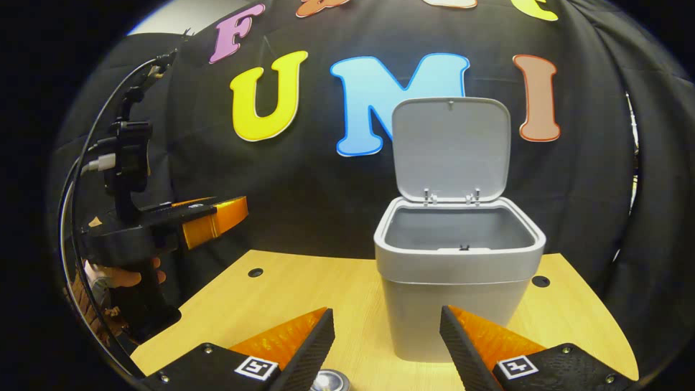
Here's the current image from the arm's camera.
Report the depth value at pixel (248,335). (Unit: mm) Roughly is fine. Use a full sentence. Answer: From the viewpoint of this photo, pixel (248,335) is 378 millimeters away.
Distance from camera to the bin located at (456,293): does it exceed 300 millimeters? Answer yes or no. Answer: no
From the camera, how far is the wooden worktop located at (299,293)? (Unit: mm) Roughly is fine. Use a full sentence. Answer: The depth of the wooden worktop located at (299,293) is 515 millimeters.
